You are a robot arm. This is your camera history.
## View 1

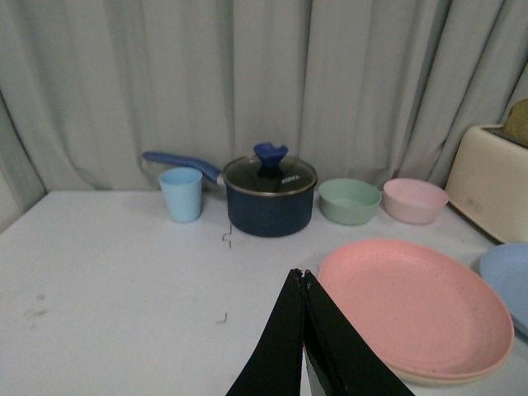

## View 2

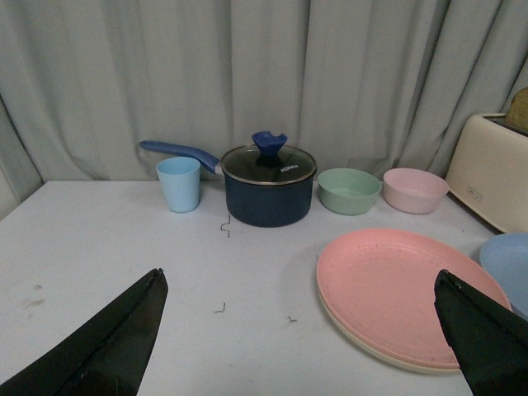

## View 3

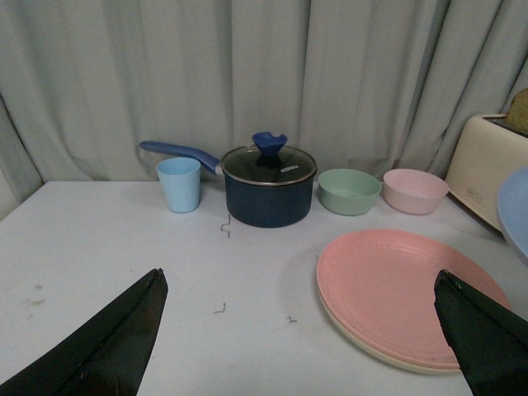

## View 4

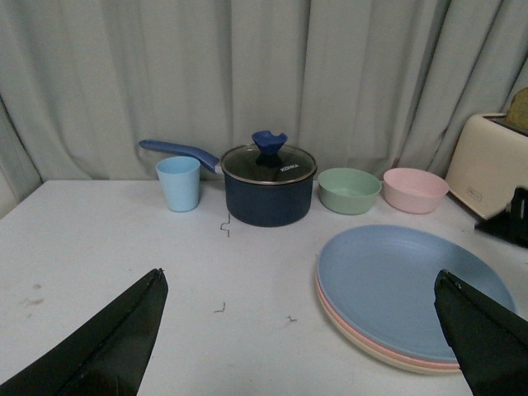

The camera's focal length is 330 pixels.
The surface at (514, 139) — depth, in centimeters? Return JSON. {"result_cm": 52.4}
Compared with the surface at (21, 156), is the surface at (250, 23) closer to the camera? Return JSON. {"result": true}
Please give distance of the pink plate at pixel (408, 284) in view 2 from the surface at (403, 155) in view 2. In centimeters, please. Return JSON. {"result_cm": 33.6}
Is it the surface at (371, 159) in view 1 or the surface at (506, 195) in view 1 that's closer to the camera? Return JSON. {"result": "surface at (506, 195) in view 1"}
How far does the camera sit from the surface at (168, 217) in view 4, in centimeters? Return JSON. {"result_cm": 58.6}
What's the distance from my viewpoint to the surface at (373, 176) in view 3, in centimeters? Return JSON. {"result_cm": 71.0}
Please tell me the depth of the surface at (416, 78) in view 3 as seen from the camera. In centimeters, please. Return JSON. {"result_cm": 58.5}
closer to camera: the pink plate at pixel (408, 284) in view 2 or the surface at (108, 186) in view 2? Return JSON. {"result": "pink plate at pixel (408, 284) in view 2"}
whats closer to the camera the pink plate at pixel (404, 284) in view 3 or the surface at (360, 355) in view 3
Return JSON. {"result": "surface at (360, 355) in view 3"}
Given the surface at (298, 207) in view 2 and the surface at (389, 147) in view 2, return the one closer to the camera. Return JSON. {"result": "surface at (298, 207) in view 2"}
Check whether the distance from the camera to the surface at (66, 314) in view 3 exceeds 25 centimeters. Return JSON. {"result": true}
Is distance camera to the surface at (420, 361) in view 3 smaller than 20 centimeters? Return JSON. {"result": false}
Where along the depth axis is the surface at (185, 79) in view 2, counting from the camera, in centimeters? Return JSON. {"result_cm": 56.3}
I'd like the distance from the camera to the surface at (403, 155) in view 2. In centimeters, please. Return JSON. {"result_cm": 68.4}
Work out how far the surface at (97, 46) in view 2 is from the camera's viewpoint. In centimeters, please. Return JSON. {"result_cm": 52.3}
